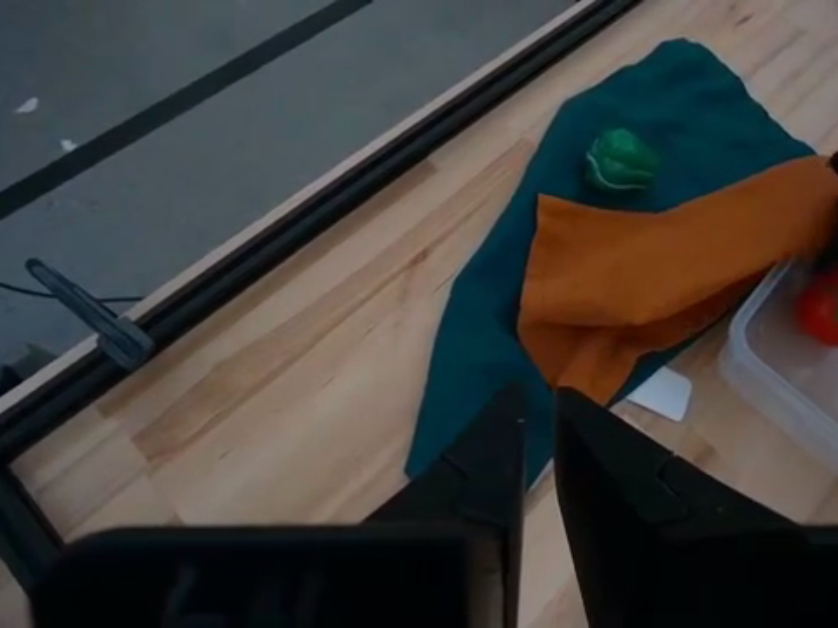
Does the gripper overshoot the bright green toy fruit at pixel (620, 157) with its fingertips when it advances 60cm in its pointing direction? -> Yes.
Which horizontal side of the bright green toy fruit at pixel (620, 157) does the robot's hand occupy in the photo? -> left
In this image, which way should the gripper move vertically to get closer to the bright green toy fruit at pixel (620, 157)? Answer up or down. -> up
